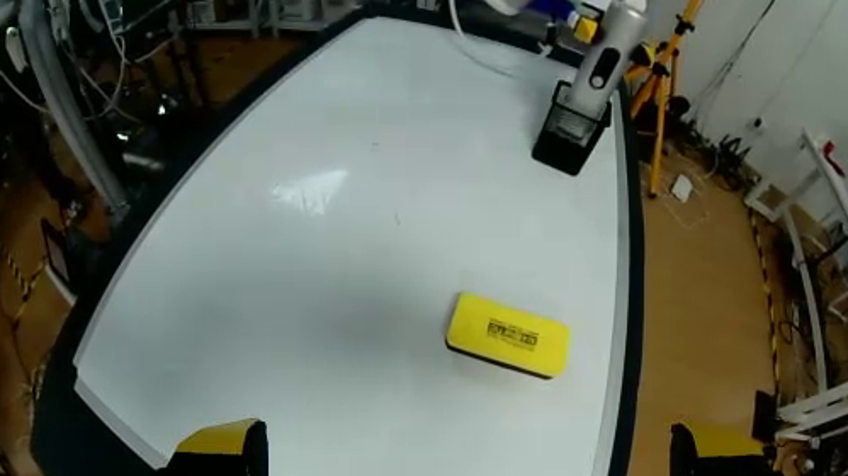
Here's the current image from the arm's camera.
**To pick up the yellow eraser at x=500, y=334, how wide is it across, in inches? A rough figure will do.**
Approximately 2in.

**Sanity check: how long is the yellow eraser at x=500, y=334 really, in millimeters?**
I make the yellow eraser at x=500, y=334 about 106mm.

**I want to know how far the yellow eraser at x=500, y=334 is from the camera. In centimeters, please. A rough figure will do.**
31cm from the camera.

